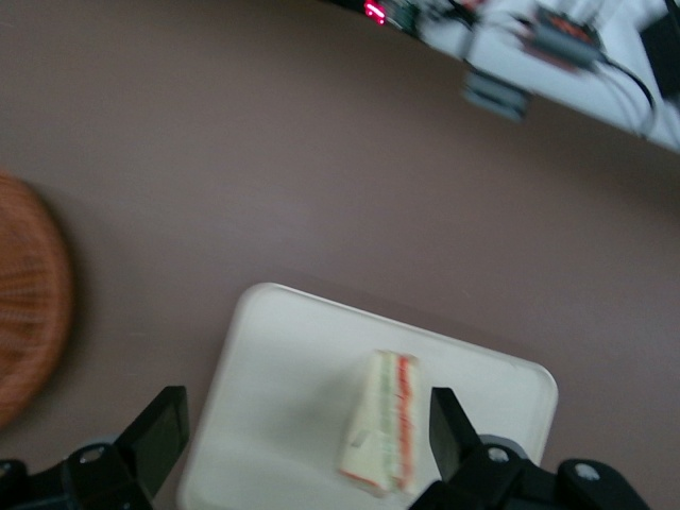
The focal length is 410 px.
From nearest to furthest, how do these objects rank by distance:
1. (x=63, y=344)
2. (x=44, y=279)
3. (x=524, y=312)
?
(x=44, y=279)
(x=63, y=344)
(x=524, y=312)

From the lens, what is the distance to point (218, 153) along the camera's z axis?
0.45 m

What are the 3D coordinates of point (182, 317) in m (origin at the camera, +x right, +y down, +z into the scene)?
(-0.172, 0.061, 0.440)

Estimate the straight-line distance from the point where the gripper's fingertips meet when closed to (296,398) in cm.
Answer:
30.4

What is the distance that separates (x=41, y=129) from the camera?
0.43m

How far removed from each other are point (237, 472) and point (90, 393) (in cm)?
17.3

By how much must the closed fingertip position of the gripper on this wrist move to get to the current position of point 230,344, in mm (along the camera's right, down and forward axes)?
(-109, 38, 279)

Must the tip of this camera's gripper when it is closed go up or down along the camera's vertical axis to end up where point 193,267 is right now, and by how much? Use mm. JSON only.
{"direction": "up", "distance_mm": 45}

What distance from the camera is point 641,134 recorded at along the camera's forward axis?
1.659 feet

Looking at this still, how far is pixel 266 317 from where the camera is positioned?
448 millimetres

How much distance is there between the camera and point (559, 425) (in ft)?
1.58

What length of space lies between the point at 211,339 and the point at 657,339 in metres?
0.53

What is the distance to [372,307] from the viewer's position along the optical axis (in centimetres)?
46.4

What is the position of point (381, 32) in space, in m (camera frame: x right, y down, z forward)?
(0.046, -0.267, 0.480)

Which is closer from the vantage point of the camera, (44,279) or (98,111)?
(44,279)

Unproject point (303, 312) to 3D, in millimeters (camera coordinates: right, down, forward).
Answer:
(-43, 57, 453)

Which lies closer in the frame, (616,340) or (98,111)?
(98,111)

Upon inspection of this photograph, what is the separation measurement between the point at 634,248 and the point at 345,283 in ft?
1.18

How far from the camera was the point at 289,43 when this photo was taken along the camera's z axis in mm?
466

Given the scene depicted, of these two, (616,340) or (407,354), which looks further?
(616,340)

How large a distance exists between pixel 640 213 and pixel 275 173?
0.45 metres

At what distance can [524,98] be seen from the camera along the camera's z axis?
19.55 inches

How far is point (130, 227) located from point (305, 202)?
7.43 inches

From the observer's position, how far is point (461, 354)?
1.547ft

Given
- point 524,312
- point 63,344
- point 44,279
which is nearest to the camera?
point 44,279

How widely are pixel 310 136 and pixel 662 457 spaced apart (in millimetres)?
565

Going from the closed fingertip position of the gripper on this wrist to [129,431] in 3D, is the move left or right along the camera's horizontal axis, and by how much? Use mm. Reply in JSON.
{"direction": "left", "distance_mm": 48}
